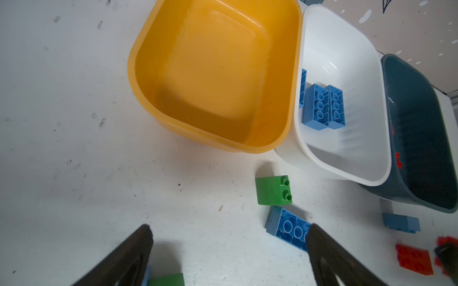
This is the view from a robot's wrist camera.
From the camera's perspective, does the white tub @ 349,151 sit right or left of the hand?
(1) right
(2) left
1
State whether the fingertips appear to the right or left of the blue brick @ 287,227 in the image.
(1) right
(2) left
2
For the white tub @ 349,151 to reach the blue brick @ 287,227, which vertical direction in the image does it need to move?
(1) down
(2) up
1
